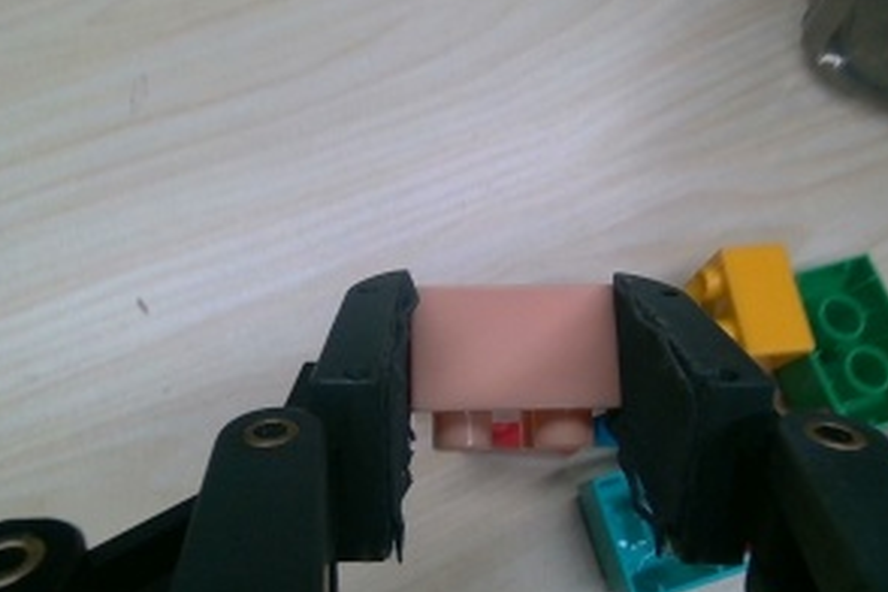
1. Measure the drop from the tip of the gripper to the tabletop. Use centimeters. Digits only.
8.8
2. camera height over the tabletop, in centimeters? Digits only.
19.7
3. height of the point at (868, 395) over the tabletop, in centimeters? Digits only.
2.0
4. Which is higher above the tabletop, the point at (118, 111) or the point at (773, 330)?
point at (773, 330)
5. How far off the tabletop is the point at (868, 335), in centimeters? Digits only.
1.6
